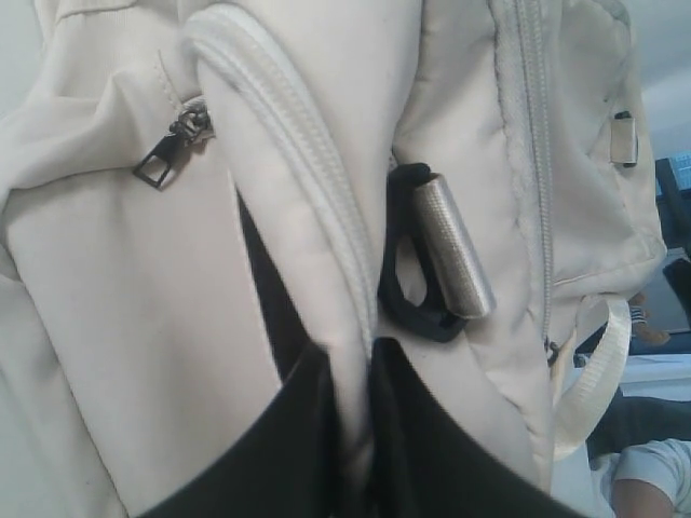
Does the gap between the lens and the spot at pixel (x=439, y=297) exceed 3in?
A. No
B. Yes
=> B.
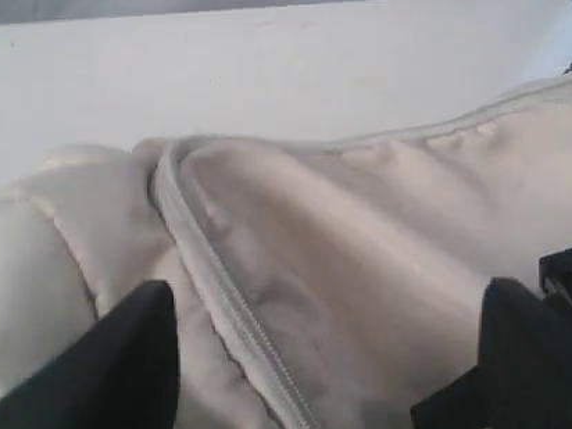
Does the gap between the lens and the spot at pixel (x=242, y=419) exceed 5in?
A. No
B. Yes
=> B.
